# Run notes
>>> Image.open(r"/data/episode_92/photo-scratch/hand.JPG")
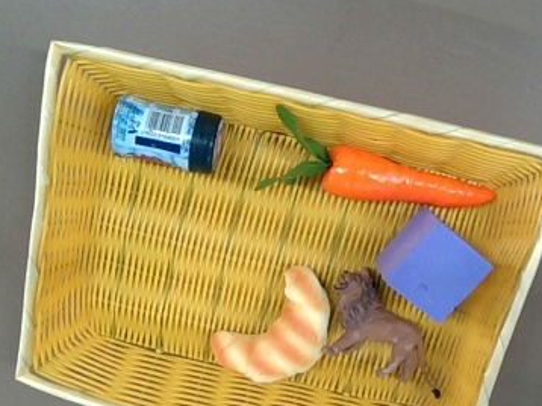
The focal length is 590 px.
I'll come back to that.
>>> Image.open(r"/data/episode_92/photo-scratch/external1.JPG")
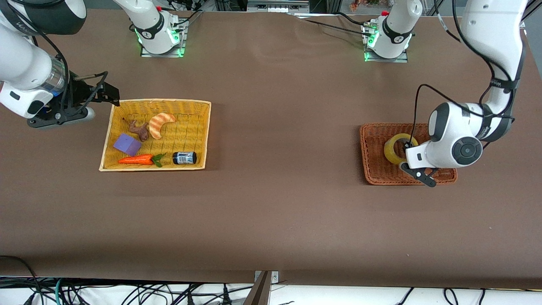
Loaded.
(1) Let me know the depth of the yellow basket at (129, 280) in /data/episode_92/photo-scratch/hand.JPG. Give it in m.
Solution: 0.53 meters, roughly.
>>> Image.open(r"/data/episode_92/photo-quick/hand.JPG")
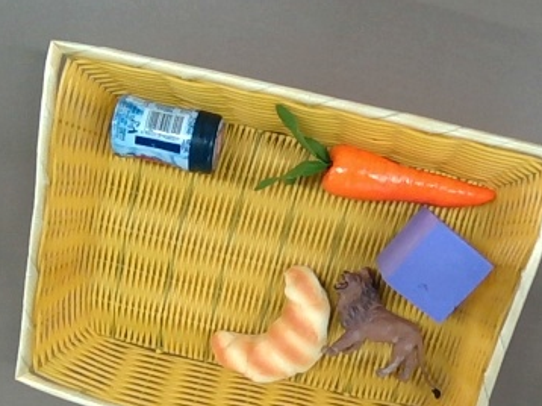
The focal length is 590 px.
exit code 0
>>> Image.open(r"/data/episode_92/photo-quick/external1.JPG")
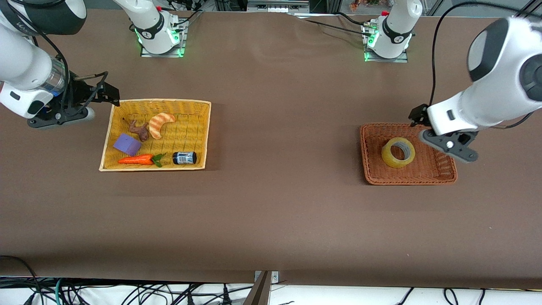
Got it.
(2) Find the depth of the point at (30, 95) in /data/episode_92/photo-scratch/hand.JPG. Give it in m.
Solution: Somewhere near 0.51 meters.
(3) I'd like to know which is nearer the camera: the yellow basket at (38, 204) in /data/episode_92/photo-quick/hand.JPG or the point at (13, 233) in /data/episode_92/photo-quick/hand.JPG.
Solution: It looks like the yellow basket at (38, 204) in /data/episode_92/photo-quick/hand.JPG is nearer.
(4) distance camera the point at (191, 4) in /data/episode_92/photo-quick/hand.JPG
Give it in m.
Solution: The camera is 0.48 meters from the point at (191, 4) in /data/episode_92/photo-quick/hand.JPG.
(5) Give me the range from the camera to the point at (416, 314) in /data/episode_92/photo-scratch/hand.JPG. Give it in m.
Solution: I'd estimate 0.50 meters.
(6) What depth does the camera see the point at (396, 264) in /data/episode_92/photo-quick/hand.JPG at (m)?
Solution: Approximately 0.45 meters.
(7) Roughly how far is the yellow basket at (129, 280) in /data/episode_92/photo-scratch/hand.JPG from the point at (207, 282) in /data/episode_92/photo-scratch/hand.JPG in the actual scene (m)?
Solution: Straight line: 0.07 meters.
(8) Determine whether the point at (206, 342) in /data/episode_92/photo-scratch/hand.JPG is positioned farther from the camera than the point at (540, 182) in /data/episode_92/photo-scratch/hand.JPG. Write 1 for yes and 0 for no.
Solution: 1
